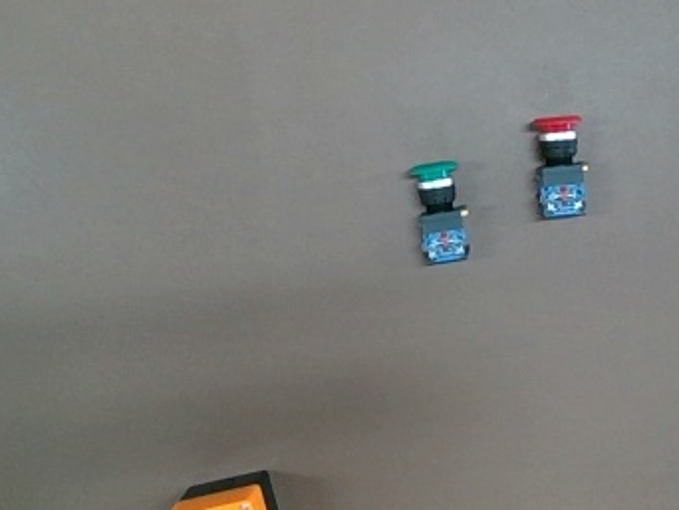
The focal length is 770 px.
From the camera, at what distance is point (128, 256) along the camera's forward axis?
0.661m

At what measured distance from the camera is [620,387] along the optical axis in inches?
24.33

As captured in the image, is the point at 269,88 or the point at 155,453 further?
the point at 155,453

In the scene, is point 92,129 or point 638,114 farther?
point 92,129

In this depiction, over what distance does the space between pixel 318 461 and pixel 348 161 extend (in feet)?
0.835

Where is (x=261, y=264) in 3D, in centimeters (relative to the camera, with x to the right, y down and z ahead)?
(-6.3, 0.8, 64.7)

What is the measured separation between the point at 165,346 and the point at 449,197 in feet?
0.881

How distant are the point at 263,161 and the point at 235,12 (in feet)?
0.390

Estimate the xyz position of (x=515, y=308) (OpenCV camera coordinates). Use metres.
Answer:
(0.145, 0.044, 0.623)

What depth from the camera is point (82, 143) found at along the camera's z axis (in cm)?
65.6

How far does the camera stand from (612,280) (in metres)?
0.609

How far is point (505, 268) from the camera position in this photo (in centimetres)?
62.0

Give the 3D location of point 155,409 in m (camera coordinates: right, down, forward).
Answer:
(-0.154, 0.132, 0.673)

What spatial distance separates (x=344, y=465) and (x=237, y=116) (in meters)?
0.304

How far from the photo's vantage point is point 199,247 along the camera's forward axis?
65.3 cm

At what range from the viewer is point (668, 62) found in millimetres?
585

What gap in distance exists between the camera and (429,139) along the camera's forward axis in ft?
2.026

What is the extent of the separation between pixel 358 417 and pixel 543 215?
0.752 ft

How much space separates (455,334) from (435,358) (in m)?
0.026

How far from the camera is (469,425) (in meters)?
0.639

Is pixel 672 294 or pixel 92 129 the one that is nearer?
pixel 672 294
